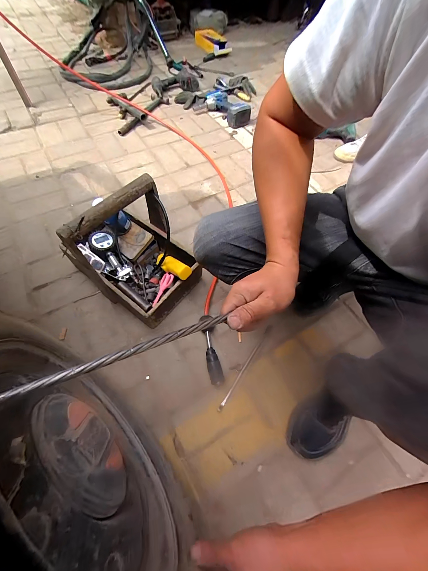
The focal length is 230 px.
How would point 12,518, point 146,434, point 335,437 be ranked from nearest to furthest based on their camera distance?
point 12,518, point 146,434, point 335,437

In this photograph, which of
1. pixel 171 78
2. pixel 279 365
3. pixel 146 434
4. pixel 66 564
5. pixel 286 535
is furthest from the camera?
pixel 171 78

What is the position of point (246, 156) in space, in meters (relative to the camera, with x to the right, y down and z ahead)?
(0.145, -0.581, 1.041)

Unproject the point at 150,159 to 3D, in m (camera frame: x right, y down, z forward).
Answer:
(-0.277, -0.548, 1.005)

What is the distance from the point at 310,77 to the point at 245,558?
0.521 metres

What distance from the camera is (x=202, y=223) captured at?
0.448 metres

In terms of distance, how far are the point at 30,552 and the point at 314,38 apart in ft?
1.411

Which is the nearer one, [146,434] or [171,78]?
[146,434]

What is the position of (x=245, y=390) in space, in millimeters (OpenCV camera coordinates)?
(80, 269, 592)

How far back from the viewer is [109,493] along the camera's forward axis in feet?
0.825

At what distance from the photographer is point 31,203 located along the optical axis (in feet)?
2.758

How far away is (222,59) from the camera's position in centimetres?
138.5

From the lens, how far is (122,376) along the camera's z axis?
1.916 feet

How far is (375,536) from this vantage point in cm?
25.5

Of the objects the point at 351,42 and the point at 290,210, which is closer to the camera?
the point at 351,42

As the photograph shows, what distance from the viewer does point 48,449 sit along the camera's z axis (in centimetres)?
22.7

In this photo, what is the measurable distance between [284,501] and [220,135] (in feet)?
4.355

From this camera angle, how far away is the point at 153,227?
70.0cm

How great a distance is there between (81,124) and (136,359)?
1.181m

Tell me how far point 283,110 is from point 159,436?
65.6cm

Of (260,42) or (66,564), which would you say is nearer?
(66,564)

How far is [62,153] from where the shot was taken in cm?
100.2

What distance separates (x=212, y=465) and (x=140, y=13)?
7.200ft
